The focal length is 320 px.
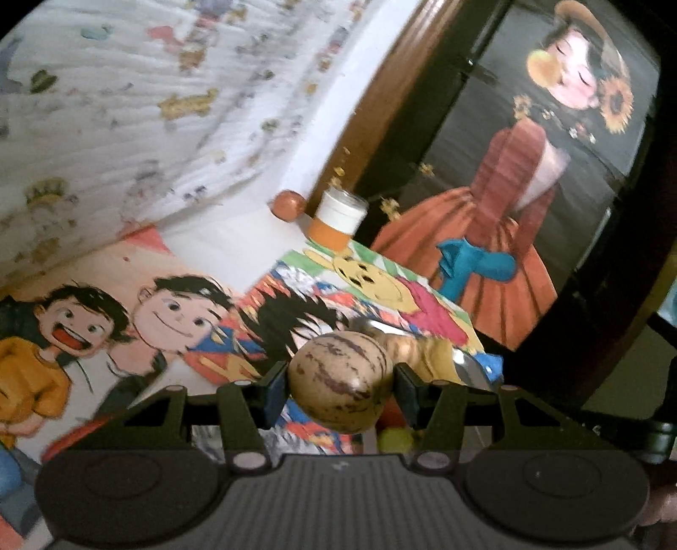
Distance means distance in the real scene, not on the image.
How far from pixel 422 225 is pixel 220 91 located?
689 mm

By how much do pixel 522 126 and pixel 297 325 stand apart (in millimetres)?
821

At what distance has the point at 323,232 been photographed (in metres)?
0.554

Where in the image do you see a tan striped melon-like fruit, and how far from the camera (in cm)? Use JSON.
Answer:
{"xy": [339, 381], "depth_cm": 12.9}

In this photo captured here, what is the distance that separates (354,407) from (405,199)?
770mm

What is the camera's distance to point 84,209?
0.166 metres

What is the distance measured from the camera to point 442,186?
0.785 m

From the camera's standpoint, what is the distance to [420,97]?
70.4cm

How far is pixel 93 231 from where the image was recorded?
0.625ft

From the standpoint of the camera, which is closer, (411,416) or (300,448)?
(411,416)

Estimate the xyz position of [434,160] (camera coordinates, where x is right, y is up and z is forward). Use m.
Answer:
(0.250, 0.353, 0.764)

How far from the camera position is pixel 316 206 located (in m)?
0.640

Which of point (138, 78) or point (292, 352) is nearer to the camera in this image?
point (138, 78)

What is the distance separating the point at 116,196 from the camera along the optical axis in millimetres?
194

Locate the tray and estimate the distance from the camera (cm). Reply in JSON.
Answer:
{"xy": [466, 364], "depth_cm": 40.6}

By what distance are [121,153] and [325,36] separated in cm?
33.4

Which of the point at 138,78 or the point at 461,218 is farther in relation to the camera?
the point at 461,218

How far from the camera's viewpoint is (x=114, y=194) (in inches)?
7.51

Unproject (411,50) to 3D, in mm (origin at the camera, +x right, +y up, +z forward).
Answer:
(144, 494, 489)
